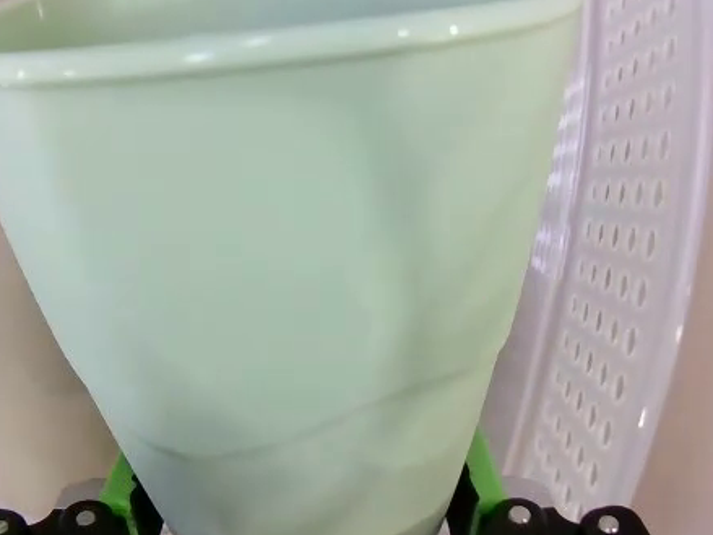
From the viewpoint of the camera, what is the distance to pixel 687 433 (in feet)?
0.636

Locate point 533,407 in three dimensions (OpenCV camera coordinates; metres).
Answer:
(0.063, 0.049, 0.199)

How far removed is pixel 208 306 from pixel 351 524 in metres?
0.052

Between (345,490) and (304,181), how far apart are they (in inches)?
2.08

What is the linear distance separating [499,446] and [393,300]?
0.517ft

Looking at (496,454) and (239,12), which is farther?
(496,454)

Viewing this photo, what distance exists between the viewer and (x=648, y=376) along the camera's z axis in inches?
4.91

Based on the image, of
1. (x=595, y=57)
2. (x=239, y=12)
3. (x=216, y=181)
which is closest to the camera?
(x=216, y=181)

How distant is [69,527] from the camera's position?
0.087m

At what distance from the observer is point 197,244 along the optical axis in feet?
0.179

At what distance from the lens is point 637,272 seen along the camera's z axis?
14.1 cm

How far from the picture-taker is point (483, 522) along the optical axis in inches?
3.91

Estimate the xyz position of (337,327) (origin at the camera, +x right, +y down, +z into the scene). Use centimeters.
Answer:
(-0.2, 0.6, 6.4)

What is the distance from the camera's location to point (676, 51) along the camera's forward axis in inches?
4.97

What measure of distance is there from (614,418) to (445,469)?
2.63 inches

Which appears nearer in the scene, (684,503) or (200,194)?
(200,194)

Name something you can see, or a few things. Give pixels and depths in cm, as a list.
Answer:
- basket (634, 168): 15.3 cm
- cup (278, 246): 5.5 cm

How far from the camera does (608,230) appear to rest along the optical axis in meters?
0.166
